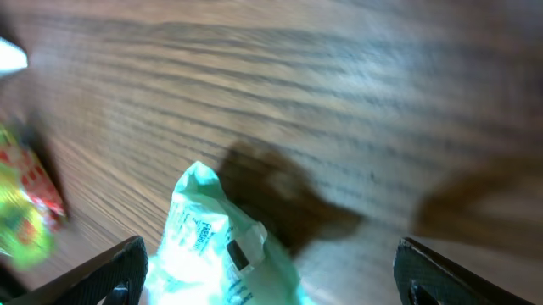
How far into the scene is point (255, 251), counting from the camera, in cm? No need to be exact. 11 cm
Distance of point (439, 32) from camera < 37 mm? No
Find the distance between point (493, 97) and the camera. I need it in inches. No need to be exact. 3 in
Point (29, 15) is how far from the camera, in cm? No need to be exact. 17 cm
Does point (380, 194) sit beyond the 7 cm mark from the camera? Yes
